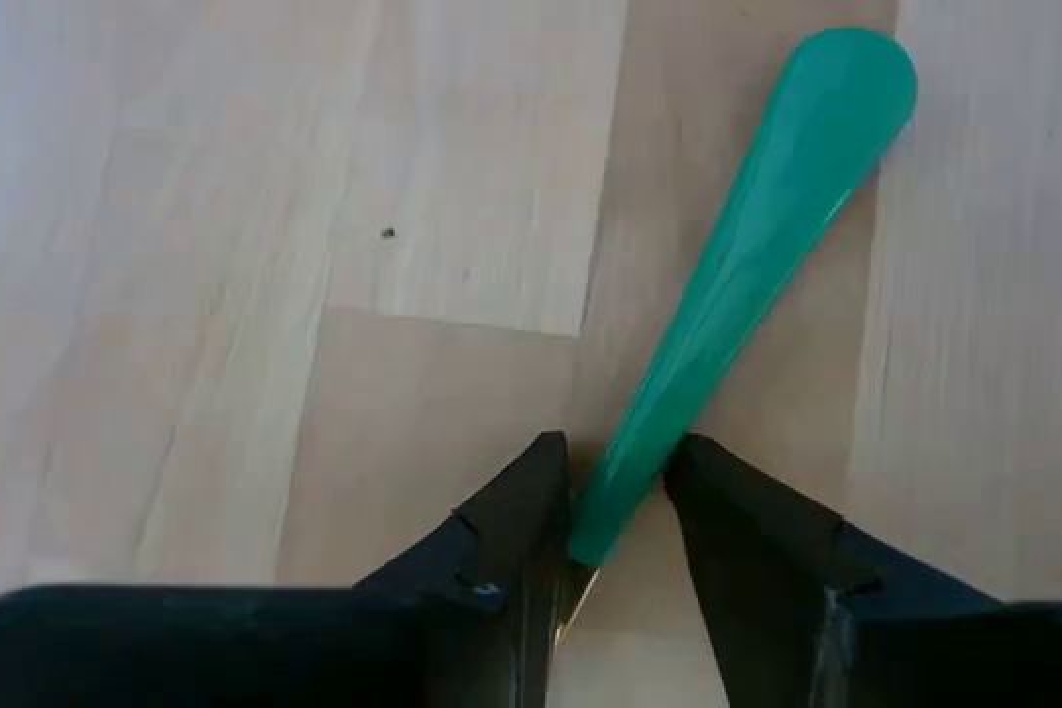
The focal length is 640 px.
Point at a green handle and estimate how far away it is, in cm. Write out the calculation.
Pixel: (758, 236)
Opposite edges: (598, 464), (883, 36)
Apparent size = √((883 - 598)² + (464 - 36)²) = 514 px
True size ≈ 8.6 cm
Distance from the camera = focal length · true size / apparent size = 640 · 8.6 / 514 = 10.7 cm
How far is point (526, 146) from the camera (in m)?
0.113
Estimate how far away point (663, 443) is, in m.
0.107
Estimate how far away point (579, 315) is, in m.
0.112
